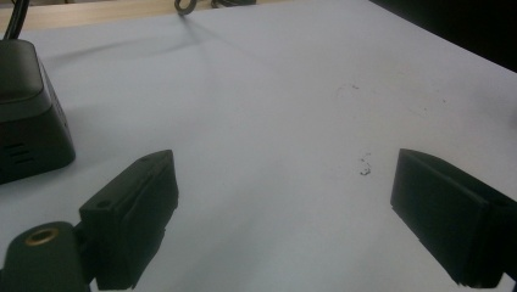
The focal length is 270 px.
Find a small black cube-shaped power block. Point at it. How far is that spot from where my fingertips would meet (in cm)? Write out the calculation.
Where the fingertips would meet: at (281, 163), depth: about 11.4 cm
Small black cube-shaped power block: at (37, 147), depth: about 15.0 cm
Forward = object depth - fingertip depth = 15.0 - 11.4 = 3.6 cm
Right of the fingertips: about -13.6 cm
Down from the fingertips: about -0.7 cm
Distance = sqrt(forward^2 + right^2 + down^2) = sqrt(3.6^2 + (-13.6)^2 + (-0.7)^2) = 14.1 cm
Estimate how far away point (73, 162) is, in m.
0.175
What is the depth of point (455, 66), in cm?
42.0
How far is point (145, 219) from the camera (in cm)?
7.0
